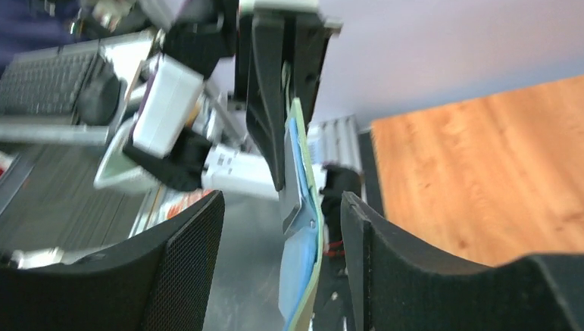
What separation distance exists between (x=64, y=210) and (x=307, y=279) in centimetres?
281.6

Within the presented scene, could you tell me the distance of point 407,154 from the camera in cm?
69.0

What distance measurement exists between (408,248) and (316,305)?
1.680 ft

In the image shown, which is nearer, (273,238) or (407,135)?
(273,238)

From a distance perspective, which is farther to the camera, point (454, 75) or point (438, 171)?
point (454, 75)

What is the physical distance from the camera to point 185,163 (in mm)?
492

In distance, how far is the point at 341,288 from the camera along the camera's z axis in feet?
1.81

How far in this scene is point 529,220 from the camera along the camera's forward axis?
52.2cm

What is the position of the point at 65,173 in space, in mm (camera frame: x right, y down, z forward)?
(-1924, 64, 2770)

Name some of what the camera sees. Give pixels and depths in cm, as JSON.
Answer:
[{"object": "card holder", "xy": [302, 227], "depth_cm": 19.5}]

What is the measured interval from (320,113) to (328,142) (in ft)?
0.27

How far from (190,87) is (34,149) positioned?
3.85 metres

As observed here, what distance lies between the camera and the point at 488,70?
70.2 cm

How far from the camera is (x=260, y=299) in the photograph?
1.932ft

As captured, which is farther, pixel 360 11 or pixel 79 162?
pixel 79 162

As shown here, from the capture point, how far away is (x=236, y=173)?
1.665ft

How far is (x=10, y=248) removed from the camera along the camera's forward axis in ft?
7.68

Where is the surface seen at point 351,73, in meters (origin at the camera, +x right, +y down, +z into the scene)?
(0.135, -0.207, 0.727)
